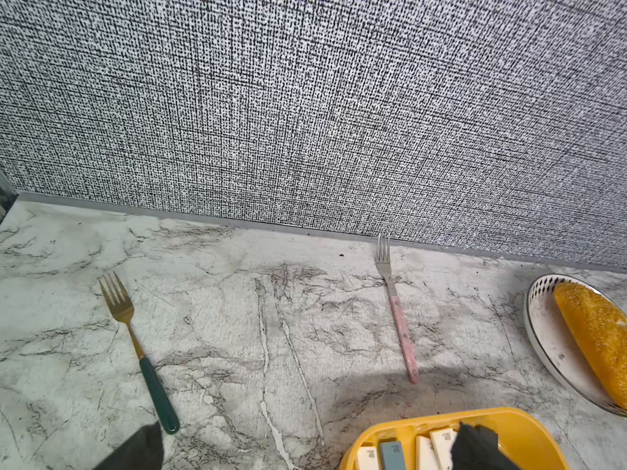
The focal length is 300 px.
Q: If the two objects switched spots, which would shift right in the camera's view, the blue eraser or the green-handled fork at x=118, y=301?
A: the green-handled fork
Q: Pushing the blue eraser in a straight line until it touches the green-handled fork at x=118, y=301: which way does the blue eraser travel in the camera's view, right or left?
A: left
